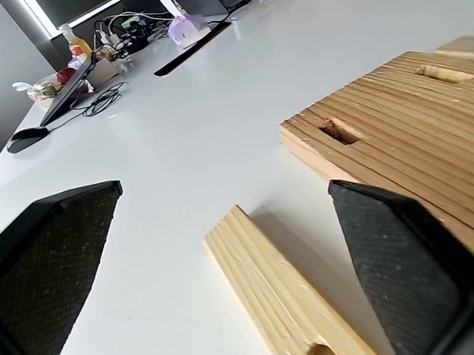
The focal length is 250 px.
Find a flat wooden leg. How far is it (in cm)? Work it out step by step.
Position in the image: (285, 287)
Edge pixels: (255, 326), (306, 279)
Span in pixels = sqrt((306 - 255)^2 + (326 - 279)^2) = 69 px
True span: about 3.3 cm
Depth = focal length * true span / span in pixels = 250 * 3.3 / 69 = 12.0 cm
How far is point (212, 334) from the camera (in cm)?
14.5
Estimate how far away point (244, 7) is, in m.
0.76
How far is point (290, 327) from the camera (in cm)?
11.3
